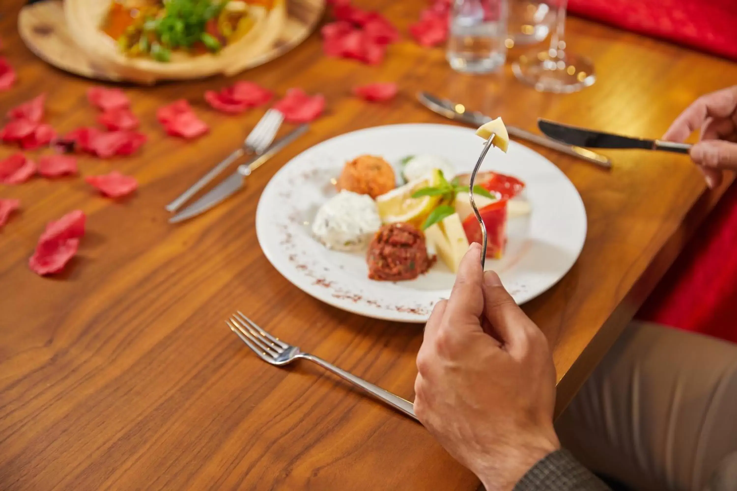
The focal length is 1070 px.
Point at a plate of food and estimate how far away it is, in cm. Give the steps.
Position in the image: (415, 219)
Edge pixels: (256, 223), (585, 214)
Apparent span = sqrt((585 - 256)^2 + (223 - 214)^2) = 329 px
True span ≈ 27.1 cm
Depth = focal length * true span / apparent span = 1070 * 27.1 / 329 = 88.1 cm
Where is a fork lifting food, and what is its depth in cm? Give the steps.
Position in the image: (491, 140)
Edge pixels: (481, 268), (493, 119)
Apparent span = sqrt((493 - 481)^2 + (268 - 119)^2) = 149 px
True span ≈ 10.2 cm
Depth = focal length * true span / apparent span = 1070 * 10.2 / 149 = 73.2 cm
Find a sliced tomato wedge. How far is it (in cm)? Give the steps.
Position in the image: (496, 183)
Edge pixels: (458, 176), (523, 188)
Apparent span = sqrt((523 - 458)^2 + (188 - 176)^2) = 66 px
True span ≈ 5.7 cm
Depth = focal length * true span / apparent span = 1070 * 5.7 / 66 = 92.4 cm
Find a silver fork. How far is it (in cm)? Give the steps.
Position in the image: (293, 353)
Edge pixels: (225, 322), (416, 416)
Apparent span = sqrt((416 - 225)^2 + (416 - 322)^2) = 213 px
True span ≈ 15.9 cm
Depth = focal length * true span / apparent span = 1070 * 15.9 / 213 = 79.9 cm
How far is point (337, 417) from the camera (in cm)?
76.0
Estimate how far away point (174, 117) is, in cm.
105.0
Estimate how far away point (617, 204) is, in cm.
93.2
